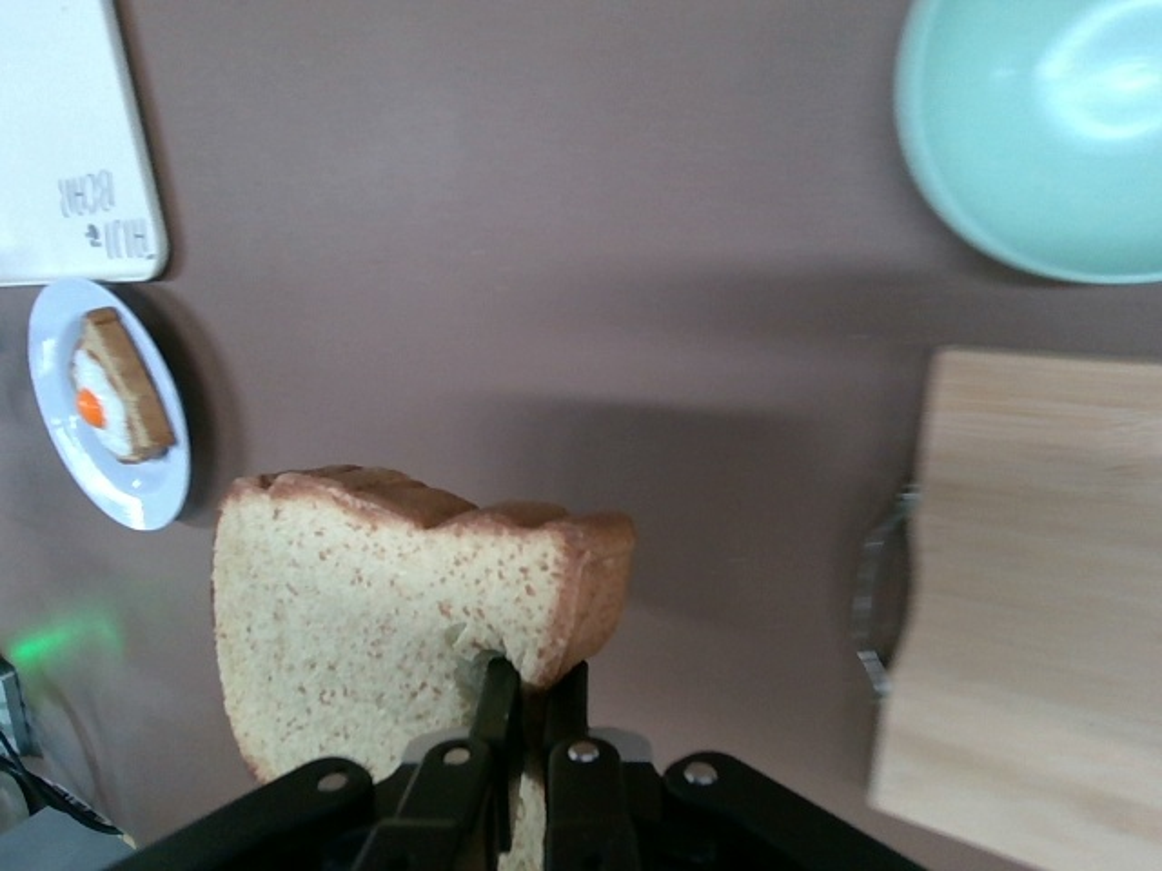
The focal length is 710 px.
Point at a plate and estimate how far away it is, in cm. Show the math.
Pixel: (138, 494)
Edge pixels: (61, 282), (158, 526)
Apparent size = sqrt((158 - 61)^2 + (526 - 282)^2) = 263 px
Real size ≈ 21.4 cm
Depth = focal length * real size / apparent size = 710 * 21.4 / 263 = 57.8 cm
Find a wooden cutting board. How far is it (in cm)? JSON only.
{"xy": [1019, 744], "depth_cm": 31.1}
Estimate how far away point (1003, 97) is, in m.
0.25
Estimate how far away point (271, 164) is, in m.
0.46
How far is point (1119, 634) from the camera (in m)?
0.28
